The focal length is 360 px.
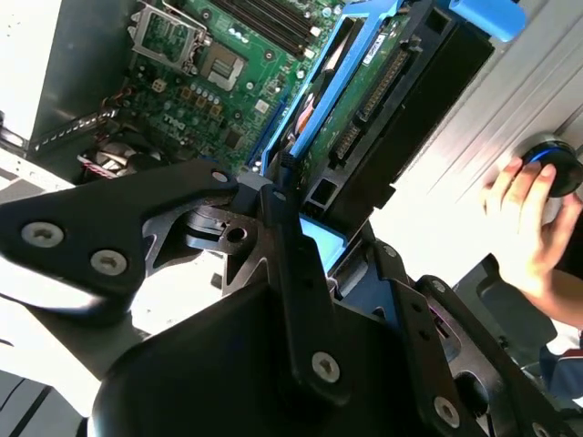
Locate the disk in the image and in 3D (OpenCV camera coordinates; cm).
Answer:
(364, 101), at (2.4, -3.8, 11.7)

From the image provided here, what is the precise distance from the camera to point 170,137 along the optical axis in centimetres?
43.4

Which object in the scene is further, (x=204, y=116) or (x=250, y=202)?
(x=204, y=116)

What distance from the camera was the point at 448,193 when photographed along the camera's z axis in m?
0.47

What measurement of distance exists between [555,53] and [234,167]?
37.8cm

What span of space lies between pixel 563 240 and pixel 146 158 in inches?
19.18

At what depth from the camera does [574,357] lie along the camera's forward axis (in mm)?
817

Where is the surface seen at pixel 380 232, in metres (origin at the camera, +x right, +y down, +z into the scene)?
(0.125, 0.022, 0.503)

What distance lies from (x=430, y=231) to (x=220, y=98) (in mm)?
327

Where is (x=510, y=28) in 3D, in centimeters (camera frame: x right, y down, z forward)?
(6.3, -5.3, 10.1)

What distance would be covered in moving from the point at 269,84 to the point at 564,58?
0.32m

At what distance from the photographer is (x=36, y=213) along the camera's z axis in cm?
7.0

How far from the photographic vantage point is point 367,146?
120mm

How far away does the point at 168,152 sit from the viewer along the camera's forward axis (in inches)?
17.26

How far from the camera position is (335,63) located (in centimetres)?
16.8

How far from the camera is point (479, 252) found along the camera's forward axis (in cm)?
50.9

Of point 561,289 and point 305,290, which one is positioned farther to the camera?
point 561,289

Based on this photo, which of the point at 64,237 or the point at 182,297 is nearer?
the point at 64,237
